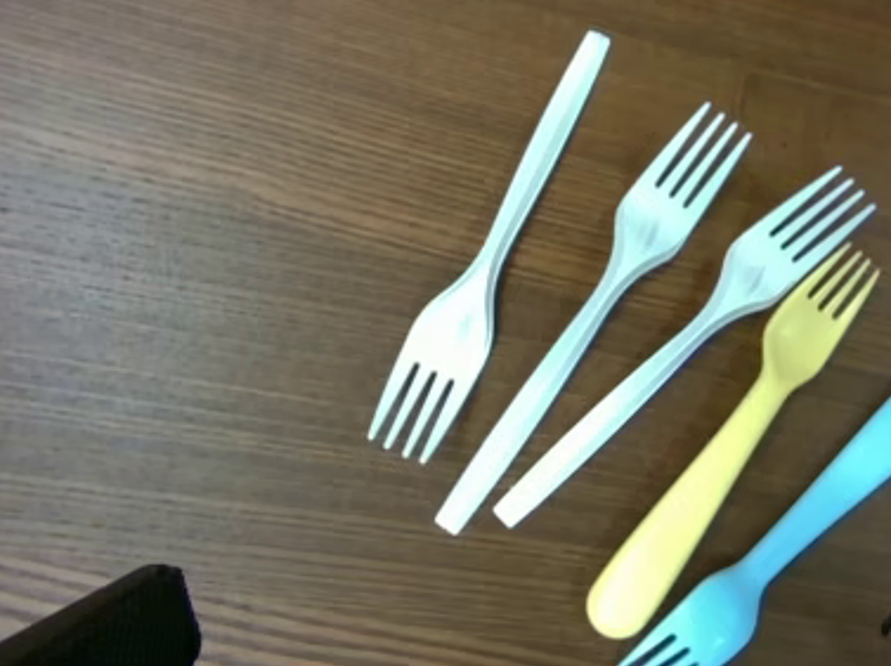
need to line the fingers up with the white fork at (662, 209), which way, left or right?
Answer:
Right
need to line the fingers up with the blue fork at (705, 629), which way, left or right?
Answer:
Right
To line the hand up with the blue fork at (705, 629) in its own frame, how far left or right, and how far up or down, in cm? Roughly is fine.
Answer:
Right: 5cm and down: 12cm
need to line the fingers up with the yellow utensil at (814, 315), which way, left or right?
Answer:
Right
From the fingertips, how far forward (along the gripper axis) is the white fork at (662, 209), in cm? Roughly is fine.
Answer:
Approx. 19cm
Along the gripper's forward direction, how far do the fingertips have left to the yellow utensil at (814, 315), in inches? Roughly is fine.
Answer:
Approx. 7in
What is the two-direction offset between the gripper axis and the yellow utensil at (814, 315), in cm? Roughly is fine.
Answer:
Right: 9cm and down: 4cm
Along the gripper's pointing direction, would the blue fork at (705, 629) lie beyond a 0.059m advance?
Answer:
Yes
